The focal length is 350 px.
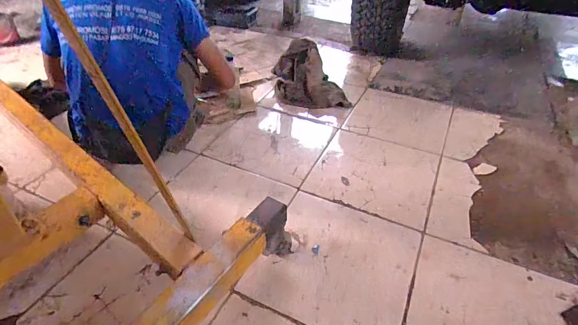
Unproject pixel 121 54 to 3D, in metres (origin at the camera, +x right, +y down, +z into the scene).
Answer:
(-0.469, -0.303, 0.967)

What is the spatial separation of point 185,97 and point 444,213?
2.955 feet

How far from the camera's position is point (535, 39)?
2.23m

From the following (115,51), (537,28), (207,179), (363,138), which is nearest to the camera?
(115,51)

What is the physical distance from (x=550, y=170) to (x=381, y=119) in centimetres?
59.9

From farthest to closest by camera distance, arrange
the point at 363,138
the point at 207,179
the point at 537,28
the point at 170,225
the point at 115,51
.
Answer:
the point at 537,28 → the point at 363,138 → the point at 207,179 → the point at 115,51 → the point at 170,225

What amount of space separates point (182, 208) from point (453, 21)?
2173 millimetres

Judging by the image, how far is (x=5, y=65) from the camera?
5.600 feet

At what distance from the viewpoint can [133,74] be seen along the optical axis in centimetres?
101.5

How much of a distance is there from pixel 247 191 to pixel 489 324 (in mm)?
727

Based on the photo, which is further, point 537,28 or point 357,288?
point 537,28

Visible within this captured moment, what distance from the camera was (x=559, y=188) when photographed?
1138 mm

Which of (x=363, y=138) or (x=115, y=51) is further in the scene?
(x=363, y=138)

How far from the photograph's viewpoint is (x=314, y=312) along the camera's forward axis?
2.656 ft

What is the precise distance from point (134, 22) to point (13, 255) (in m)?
0.65

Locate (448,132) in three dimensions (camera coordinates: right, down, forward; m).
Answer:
(0.631, -0.118, 1.369)

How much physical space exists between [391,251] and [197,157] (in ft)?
2.33

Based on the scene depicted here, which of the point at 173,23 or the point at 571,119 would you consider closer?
the point at 173,23

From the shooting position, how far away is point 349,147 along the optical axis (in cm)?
129.4

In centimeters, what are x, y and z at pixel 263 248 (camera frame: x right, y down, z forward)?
(-6.1, 20.1, 81.1)

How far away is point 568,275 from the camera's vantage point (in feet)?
2.98

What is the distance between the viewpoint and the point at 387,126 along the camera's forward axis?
1402 mm

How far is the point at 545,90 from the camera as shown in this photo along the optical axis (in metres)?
1.64
